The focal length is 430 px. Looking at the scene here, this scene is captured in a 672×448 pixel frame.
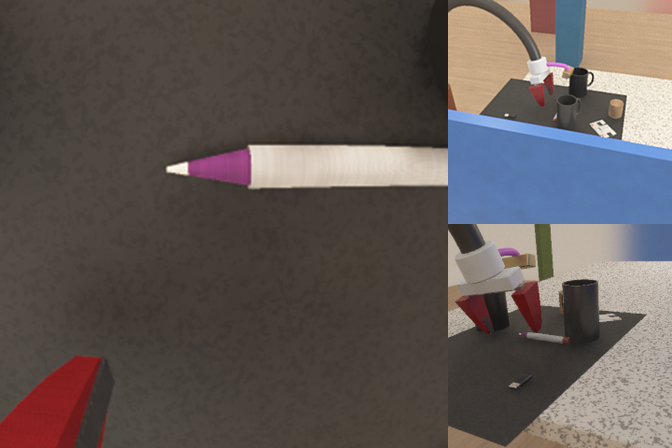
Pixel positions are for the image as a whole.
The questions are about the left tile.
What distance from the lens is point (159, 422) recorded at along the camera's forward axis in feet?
0.491

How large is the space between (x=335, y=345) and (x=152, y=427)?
0.248 feet

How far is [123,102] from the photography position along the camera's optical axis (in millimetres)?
124

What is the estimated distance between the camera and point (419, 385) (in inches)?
6.19

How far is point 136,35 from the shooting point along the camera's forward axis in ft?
0.393

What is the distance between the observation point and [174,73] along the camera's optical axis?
12.3 centimetres

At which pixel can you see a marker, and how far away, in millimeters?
(351, 167), 121 millimeters

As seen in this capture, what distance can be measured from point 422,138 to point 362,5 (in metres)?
0.049

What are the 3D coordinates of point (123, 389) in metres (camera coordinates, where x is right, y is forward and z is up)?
(-0.037, 0.145, -0.060)

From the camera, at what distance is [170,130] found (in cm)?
12.7

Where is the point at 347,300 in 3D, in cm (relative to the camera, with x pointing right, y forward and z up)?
(4.3, 14.5, -2.7)

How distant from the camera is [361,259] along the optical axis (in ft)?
0.465

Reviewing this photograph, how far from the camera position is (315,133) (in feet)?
0.430
